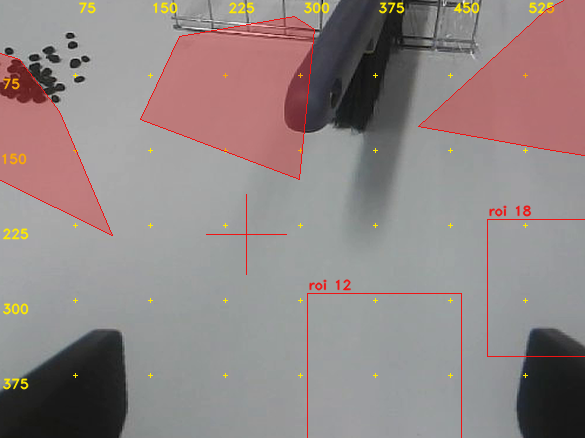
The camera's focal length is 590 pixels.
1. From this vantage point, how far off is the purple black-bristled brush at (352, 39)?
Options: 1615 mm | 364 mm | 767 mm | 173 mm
364 mm
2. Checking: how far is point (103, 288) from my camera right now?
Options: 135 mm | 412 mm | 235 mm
412 mm
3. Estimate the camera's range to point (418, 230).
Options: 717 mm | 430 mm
430 mm
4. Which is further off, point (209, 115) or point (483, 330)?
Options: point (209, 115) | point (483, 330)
point (209, 115)
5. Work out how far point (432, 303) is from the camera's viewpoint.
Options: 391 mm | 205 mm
391 mm
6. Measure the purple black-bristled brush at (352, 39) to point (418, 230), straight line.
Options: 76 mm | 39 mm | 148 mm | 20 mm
148 mm
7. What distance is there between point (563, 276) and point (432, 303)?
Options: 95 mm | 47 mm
95 mm
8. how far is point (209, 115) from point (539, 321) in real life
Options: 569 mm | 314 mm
314 mm
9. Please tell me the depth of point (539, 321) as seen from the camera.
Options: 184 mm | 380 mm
380 mm
